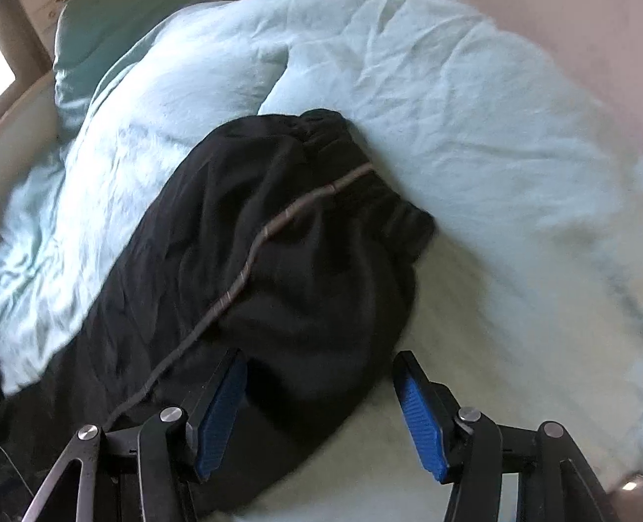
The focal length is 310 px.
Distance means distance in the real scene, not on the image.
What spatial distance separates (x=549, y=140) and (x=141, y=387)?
0.252 metres

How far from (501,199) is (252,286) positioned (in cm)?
10.6

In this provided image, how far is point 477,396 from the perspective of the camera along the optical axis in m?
0.113

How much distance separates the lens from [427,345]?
0.121 m

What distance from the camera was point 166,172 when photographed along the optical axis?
7.75 inches

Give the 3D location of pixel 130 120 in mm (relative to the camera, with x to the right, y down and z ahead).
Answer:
(-185, -140, 232)

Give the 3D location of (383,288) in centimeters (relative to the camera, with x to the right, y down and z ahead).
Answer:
(2.1, 0.9, 10.0)

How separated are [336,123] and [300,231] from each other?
0.055 metres

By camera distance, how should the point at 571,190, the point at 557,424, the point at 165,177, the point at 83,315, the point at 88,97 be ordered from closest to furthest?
1. the point at 557,424
2. the point at 571,190
3. the point at 165,177
4. the point at 83,315
5. the point at 88,97

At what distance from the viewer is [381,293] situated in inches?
3.91

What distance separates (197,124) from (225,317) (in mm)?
137

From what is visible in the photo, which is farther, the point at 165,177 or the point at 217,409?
the point at 165,177

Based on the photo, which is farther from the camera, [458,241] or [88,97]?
[88,97]

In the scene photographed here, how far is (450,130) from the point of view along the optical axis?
0.114 m

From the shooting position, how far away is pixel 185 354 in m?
0.130

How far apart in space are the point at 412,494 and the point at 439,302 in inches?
4.01

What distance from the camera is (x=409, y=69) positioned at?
4.69 inches

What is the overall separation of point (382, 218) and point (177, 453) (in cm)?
9.9

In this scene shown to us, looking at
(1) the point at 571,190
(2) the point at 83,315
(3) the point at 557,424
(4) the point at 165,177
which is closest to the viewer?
(3) the point at 557,424

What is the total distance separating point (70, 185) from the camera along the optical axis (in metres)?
0.354

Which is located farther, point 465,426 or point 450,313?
point 450,313

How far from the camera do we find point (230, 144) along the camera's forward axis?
0.399ft

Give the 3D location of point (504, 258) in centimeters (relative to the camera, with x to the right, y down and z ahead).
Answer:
(7.5, -0.2, 10.9)
